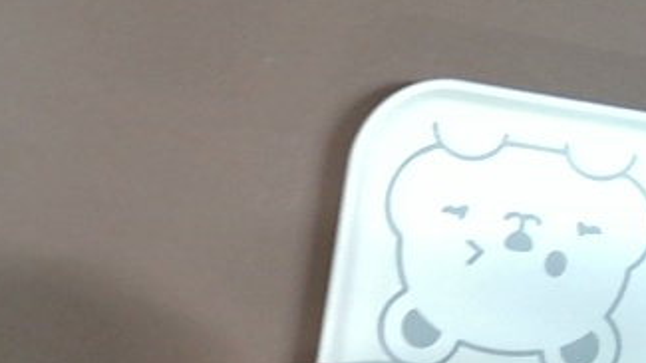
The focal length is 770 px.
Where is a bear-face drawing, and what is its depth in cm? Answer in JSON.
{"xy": [521, 244], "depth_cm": 28.0}
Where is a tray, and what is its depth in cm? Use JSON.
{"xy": [633, 272], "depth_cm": 28.4}
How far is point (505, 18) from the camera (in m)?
0.28
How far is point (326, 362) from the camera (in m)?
0.28
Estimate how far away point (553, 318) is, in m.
0.28
